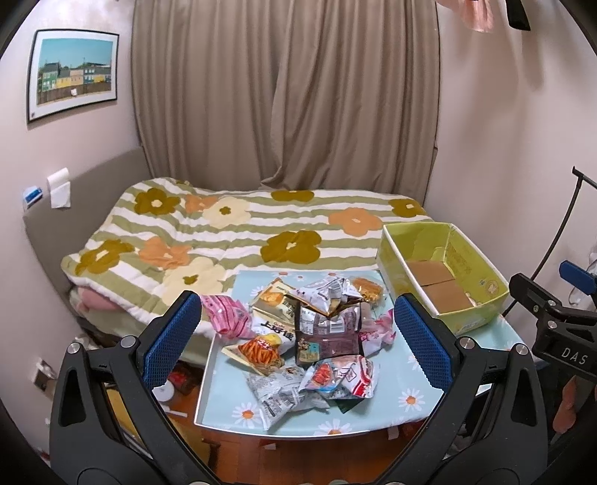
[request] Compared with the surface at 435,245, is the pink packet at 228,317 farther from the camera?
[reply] No.
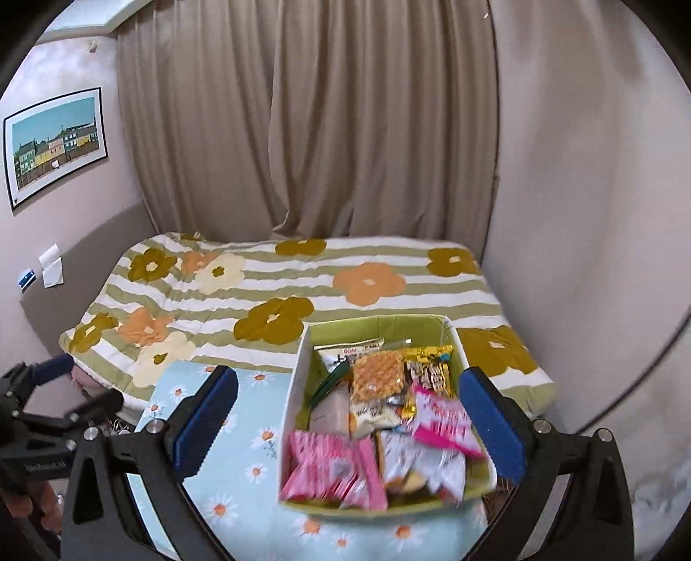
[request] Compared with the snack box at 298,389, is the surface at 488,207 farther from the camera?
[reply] Yes.
